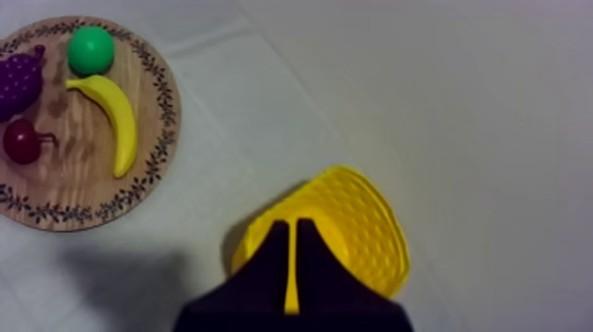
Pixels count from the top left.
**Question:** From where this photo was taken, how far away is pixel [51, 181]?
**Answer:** Around 30.7 cm

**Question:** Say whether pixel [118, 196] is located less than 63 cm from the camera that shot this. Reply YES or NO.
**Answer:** YES

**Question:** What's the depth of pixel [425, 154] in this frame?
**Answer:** Around 52.1 cm

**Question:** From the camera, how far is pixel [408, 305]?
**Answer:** Around 53.7 cm

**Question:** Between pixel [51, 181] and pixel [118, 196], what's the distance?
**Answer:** Around 8.5 cm

